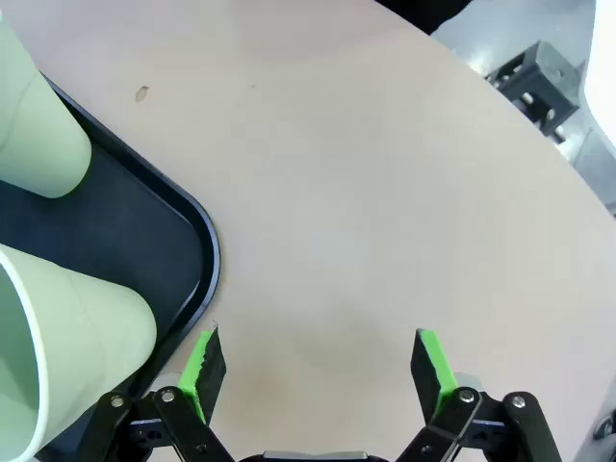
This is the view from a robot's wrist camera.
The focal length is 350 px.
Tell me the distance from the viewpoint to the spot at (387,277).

Roughly 10.3 inches from the viewpoint.

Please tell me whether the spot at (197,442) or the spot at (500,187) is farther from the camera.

Probably the spot at (500,187).

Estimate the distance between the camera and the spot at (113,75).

It's roughly 10.1 inches from the lens.

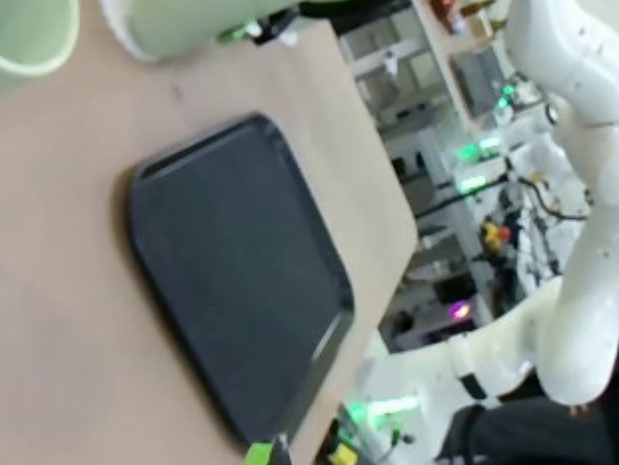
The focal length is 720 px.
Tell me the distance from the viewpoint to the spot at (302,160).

Roughly 34.9 inches from the viewpoint.

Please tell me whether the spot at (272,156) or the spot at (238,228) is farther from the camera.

Probably the spot at (272,156).

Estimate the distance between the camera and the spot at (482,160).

It's roughly 102.2 inches from the lens.

